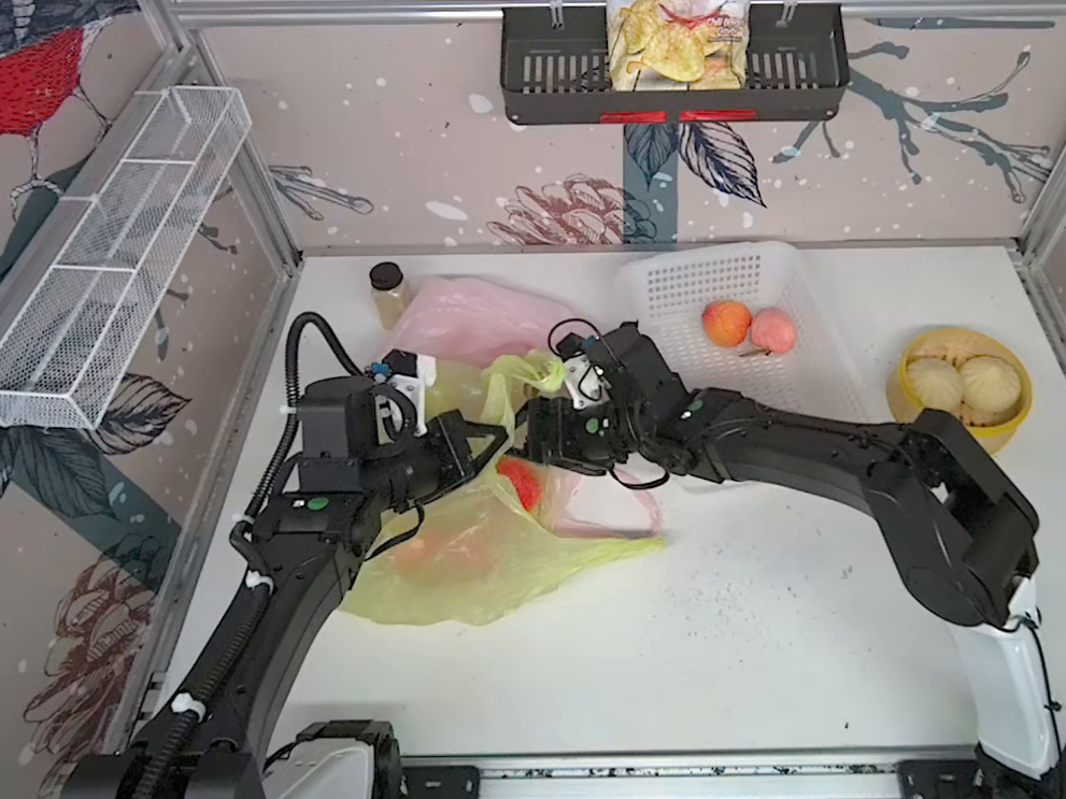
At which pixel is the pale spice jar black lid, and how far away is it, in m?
(386, 277), 1.068 m
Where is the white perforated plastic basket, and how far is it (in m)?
(667, 288), 1.103 m
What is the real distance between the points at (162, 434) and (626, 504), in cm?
57.4
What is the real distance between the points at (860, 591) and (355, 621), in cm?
54.7
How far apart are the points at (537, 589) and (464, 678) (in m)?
0.153
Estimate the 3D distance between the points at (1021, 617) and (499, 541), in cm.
47.8
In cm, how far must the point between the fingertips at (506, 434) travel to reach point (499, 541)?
10.8
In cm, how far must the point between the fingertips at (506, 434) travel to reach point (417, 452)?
12.2
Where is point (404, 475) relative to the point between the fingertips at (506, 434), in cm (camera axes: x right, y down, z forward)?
-7.4, 1.9, -11.9
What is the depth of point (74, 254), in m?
0.750
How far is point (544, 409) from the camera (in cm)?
81.7
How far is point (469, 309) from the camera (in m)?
1.091
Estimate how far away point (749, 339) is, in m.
1.069
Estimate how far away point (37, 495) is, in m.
0.759
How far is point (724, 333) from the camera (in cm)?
106.3
